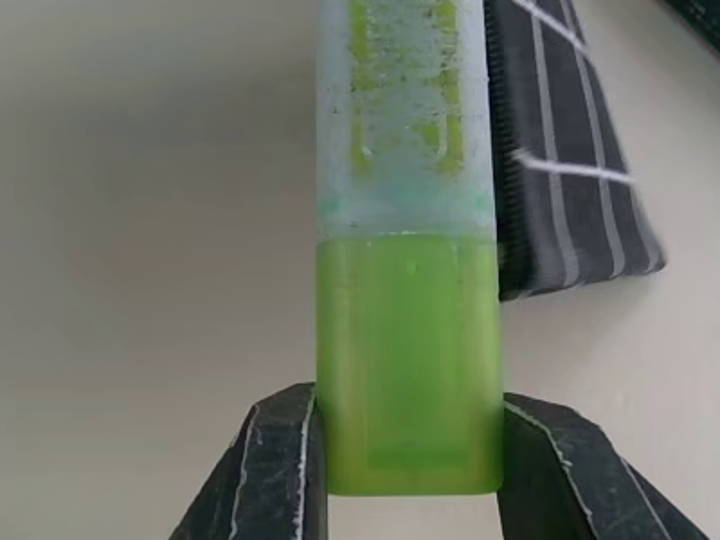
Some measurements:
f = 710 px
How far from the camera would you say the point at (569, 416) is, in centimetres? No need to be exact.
Roughly 8 cm from the viewpoint.
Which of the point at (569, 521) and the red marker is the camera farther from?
No red marker in view, so I can't say.
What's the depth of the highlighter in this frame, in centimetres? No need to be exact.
Depth: 9 cm.
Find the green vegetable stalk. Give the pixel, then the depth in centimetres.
I can't see the green vegetable stalk here.
